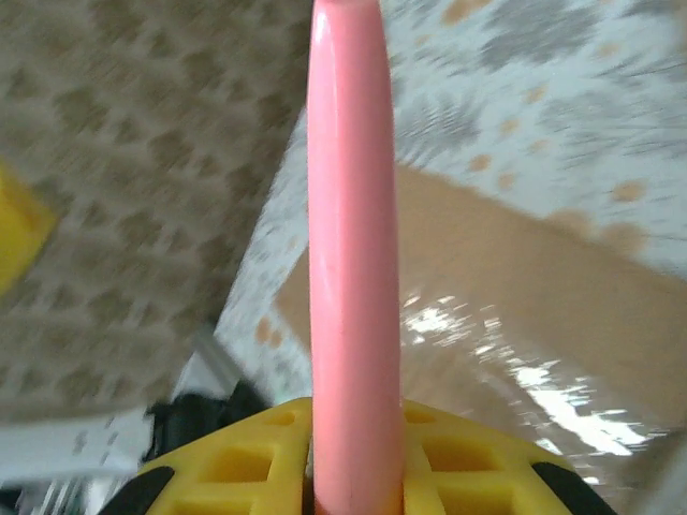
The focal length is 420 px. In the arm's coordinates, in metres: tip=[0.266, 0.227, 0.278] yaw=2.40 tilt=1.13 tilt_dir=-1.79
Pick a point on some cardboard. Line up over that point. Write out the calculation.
Cardboard: pixel (599, 310)
Spot straight below the gripper: (543, 432)
Gap right in the picture ≈ 0.030 m
Gap up in the picture ≈ 0.040 m
Picture right, in the arm's axes = (cos(yaw), sin(yaw)) = (cos(2.40), sin(2.40)) = (-0.737, 0.675)
Picture up, in the arm's axes = (-sin(yaw), cos(yaw)) = (-0.675, -0.737)
Move = gap right · picture right + gap up · picture up = 0.030 · (-0.737, 0.675) + 0.040 · (-0.675, -0.737) = (-0.049, -0.009) m
New position = tip + move = (0.266, 0.227) + (-0.049, -0.009) = (0.217, 0.218) m
Distance to move = √((-0.049)² + (-0.009)²) = 0.050 m
Lined up before the move (within 0.02 m)? 0.050 ≥ 0.02, so no
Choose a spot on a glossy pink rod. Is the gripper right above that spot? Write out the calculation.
Glossy pink rod: pixel (351, 188)
Spot straight below the gripper: (543, 432)
Gap right in the picture ≈ 0.038 m (measured in the arm's xy plane; from this camera angle, the point appears left of the landing spot)
Gap up in the picture ≈ 0.024 m
Picture right, in the arm's axes = (cos(yaw), sin(yaw)) = (cos(2.40), sin(2.40)) = (-0.737, 0.675)
Picture up, in the arm's axes = (-sin(yaw), cos(yaw)) = (-0.675, -0.737)
Move = gap right · picture right + gap up · picture up = 0.038 · (-0.737, 0.675) + 0.024 · (-0.675, -0.737) = (-0.044, 0.008) m
New position = tip + move = (0.266, 0.227) + (-0.044, 0.008) = (0.222, 0.235) m
Distance to move = √((-0.044)² + 0.008²) = 0.045 m
Lined up (within 0.02 m)? 0.045 ≥ 0.02, so no
